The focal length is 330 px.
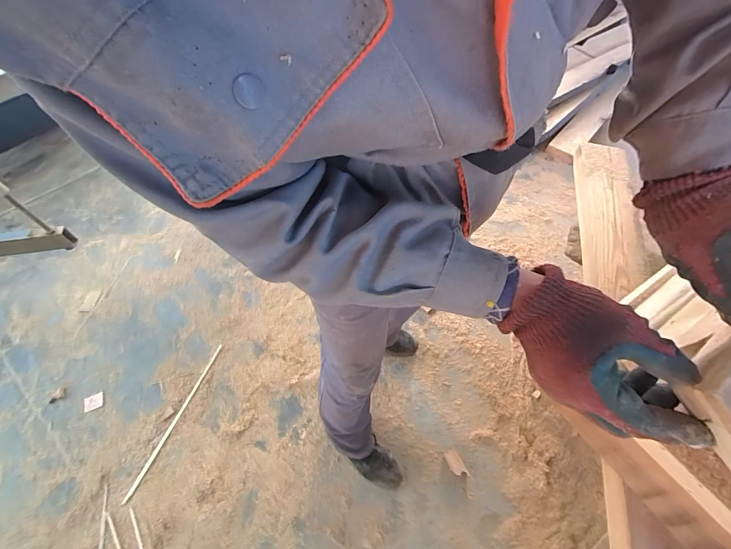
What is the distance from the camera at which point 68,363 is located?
129.9 cm

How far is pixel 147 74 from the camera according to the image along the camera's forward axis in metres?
0.127

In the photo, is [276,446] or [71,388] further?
[71,388]

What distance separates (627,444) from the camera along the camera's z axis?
53.0 cm

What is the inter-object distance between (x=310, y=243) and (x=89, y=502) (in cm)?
135.6

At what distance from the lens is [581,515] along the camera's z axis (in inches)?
38.19

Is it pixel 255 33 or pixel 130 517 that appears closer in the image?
pixel 255 33

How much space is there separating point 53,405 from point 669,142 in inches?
70.91

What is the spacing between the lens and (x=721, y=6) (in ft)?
0.778

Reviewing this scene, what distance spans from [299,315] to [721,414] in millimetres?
1247

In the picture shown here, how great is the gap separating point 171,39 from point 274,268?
0.194m

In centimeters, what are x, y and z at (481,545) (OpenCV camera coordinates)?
(33.8, 78.9, 95.7)

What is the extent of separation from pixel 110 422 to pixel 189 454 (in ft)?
1.107

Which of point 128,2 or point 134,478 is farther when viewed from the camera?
point 134,478

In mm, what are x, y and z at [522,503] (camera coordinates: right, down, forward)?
(480, 698, 1000)

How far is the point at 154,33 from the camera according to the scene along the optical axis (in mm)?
122

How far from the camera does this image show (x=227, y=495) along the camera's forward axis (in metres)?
1.031

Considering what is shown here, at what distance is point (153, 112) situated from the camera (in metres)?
0.146

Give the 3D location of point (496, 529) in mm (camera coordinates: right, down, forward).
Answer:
(390, 758, 977)

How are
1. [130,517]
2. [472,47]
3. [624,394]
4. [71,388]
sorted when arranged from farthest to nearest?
1. [71,388]
2. [130,517]
3. [624,394]
4. [472,47]

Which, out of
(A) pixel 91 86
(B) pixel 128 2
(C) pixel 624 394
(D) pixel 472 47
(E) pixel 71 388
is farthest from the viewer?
(E) pixel 71 388

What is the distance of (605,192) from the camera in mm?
937

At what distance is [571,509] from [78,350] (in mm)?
1848
